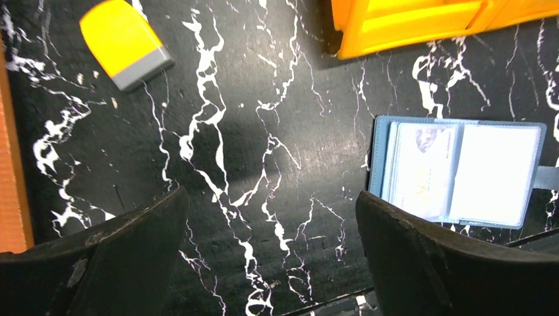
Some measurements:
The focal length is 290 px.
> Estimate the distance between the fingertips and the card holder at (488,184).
About 23.4cm
